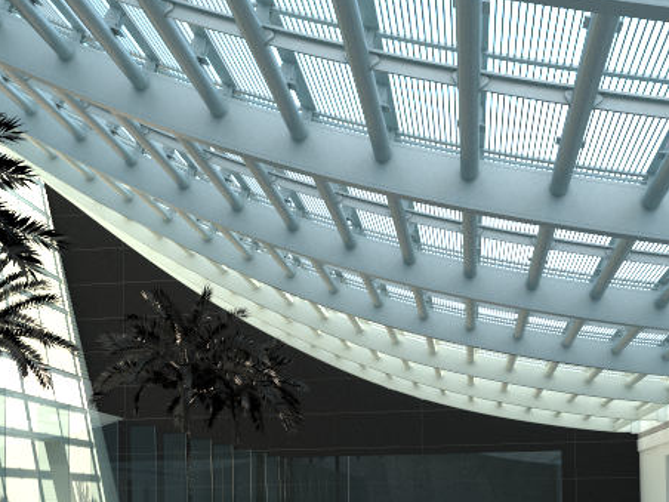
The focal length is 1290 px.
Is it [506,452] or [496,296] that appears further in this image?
[506,452]

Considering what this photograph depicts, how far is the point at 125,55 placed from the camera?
14.0 meters

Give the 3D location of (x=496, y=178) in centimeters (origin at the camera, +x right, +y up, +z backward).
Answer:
(173, 74, -1429)

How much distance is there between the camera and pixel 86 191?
1087 inches

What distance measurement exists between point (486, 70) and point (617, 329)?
41.0ft

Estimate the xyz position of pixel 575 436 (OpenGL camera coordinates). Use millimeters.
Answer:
(8169, -6280, -43933)

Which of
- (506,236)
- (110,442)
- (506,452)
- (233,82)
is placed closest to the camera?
(233,82)

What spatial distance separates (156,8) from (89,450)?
437 inches

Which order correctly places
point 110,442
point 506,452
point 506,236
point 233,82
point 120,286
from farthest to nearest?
point 120,286
point 506,452
point 110,442
point 506,236
point 233,82

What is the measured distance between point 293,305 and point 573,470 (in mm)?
15408

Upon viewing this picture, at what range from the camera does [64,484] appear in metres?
19.6

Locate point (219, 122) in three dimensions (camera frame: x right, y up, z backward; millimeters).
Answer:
(-1284, 1401, -14745)

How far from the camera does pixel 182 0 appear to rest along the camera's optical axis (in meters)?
11.8

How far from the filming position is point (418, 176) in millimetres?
14390

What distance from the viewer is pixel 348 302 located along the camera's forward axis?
1045 inches

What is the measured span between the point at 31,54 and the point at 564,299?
9011 millimetres

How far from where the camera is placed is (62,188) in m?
34.1

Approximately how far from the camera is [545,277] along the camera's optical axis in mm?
20132

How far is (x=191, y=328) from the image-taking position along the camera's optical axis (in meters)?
33.6

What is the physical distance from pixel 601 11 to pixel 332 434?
122ft

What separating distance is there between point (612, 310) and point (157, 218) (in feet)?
35.8

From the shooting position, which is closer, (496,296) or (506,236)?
(506,236)
